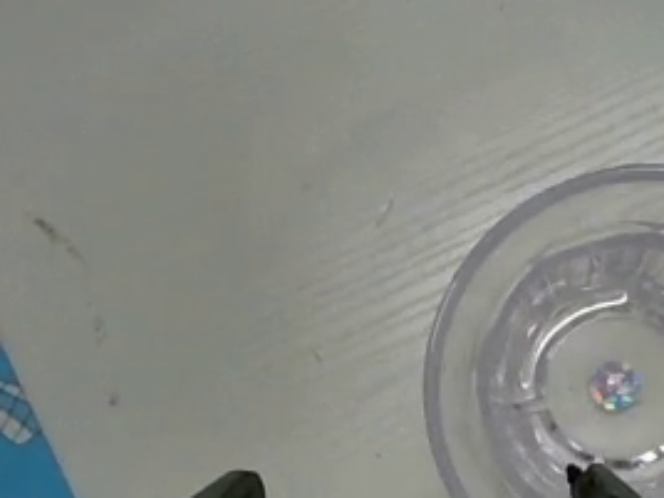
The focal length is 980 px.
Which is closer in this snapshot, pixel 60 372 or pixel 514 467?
pixel 514 467

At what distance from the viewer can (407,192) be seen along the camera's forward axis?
0.284 meters

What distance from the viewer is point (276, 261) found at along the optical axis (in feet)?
0.949

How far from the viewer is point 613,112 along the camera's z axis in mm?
276

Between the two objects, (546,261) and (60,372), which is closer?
(546,261)

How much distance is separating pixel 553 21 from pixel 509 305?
0.271 feet

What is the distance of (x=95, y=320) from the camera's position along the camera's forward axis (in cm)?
29.8

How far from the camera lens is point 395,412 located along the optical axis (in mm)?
276

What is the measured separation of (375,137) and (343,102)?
0.014 metres

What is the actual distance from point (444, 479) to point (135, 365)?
97 millimetres

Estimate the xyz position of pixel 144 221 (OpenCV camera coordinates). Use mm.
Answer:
(-54, -7, 299)

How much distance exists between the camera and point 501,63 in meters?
0.284

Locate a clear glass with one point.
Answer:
(652,377)

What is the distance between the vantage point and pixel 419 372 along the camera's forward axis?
10.88 inches

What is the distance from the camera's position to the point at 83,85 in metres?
0.309

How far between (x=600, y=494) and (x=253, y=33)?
0.212 m

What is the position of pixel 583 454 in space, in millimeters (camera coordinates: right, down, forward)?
(70, 57, 264)

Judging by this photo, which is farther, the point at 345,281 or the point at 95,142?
the point at 95,142
